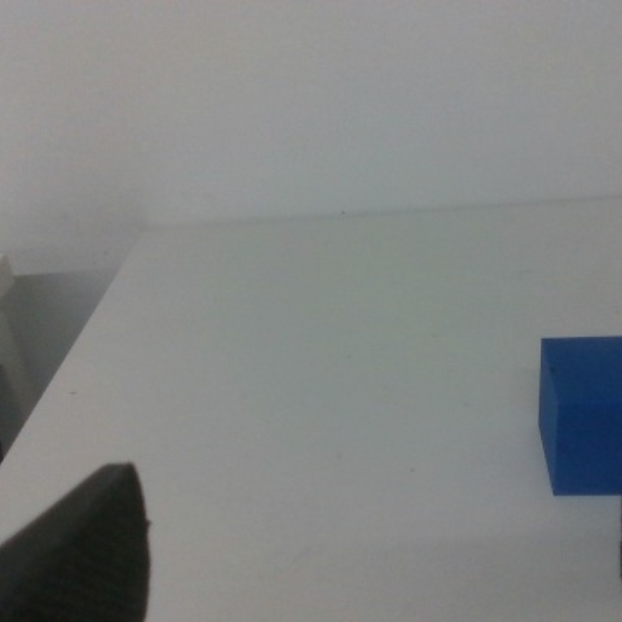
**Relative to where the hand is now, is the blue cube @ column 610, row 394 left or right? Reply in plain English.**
To grasp the blue cube @ column 610, row 394, the jaws have to slide right.

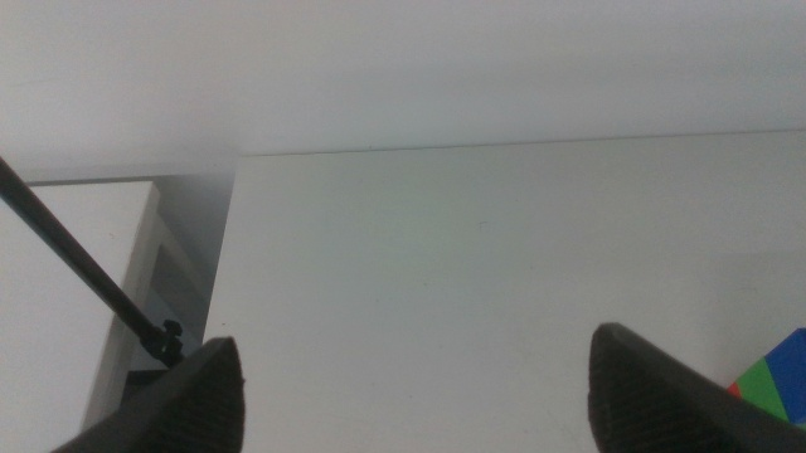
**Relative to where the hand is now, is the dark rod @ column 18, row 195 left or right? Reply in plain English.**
To grasp the dark rod @ column 18, row 195, the jaws have to slide left.

